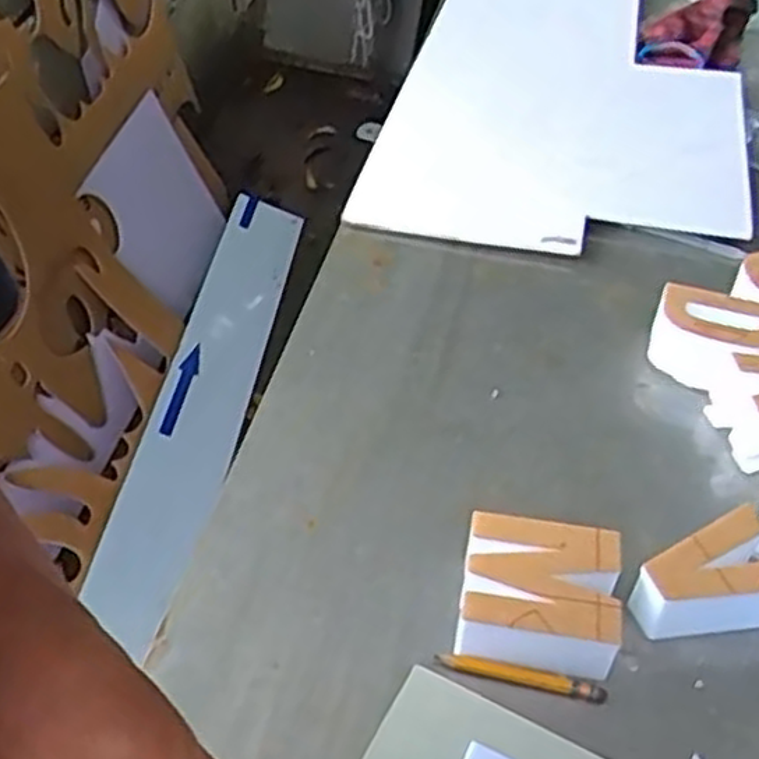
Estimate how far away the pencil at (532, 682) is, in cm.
50.1
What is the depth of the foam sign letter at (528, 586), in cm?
51.5
